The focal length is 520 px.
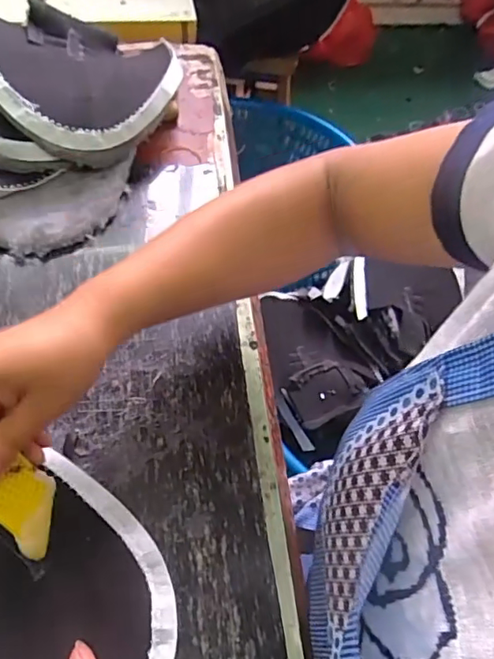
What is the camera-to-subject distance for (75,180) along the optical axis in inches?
19.12

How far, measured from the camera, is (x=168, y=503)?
347mm

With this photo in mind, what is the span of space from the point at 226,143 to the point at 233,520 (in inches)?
16.03

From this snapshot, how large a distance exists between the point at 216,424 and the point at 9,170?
304 mm

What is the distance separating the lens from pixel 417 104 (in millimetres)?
2052

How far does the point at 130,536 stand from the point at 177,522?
3.4 centimetres

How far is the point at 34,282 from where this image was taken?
1.403 feet

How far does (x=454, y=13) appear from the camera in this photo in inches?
88.98

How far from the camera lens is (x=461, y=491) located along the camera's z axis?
0.242 metres

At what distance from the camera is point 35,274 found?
432 millimetres

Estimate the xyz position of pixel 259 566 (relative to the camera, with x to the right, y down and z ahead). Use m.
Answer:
(0.003, 0.159, 0.335)

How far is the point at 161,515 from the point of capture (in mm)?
341

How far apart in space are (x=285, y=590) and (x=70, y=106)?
0.441 meters

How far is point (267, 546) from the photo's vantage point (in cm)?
34.4

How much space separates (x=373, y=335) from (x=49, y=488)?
617 millimetres

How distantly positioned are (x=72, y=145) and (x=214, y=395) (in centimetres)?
26.5

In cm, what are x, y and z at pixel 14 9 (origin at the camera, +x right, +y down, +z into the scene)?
(-31.5, -41.2, 67.2)

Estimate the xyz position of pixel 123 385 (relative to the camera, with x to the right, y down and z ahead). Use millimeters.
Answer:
(-102, 47, 391)
